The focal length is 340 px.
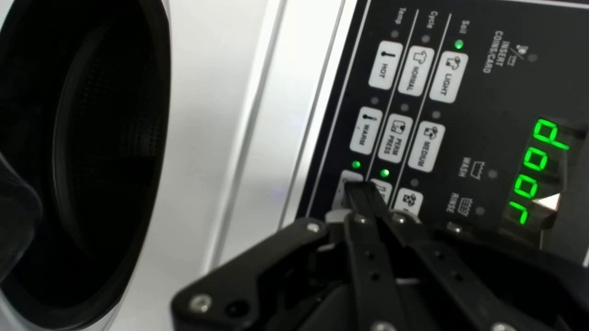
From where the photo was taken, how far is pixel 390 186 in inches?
6.66

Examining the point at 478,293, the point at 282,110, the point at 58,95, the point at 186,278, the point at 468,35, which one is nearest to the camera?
the point at 478,293

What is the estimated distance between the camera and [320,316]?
0.08 m

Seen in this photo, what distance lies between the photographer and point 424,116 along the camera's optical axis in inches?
6.45

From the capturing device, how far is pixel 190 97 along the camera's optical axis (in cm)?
22.9

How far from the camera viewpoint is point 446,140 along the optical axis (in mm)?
160

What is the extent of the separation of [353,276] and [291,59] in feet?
0.45

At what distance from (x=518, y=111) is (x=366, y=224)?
0.295 ft

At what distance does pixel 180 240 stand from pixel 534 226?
202 millimetres

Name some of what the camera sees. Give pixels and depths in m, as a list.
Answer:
- green display (533, 169): 0.148 m

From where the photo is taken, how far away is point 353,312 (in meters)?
0.08

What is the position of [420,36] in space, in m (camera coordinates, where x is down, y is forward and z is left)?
(-0.064, 0.165, -0.060)

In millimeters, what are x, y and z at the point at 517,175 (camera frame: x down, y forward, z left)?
(4, 150, -98)

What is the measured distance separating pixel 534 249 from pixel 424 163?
0.06 meters

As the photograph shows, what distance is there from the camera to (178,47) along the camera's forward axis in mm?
236

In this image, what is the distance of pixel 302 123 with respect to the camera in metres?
0.19

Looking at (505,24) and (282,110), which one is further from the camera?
(282,110)

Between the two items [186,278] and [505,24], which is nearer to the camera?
[505,24]
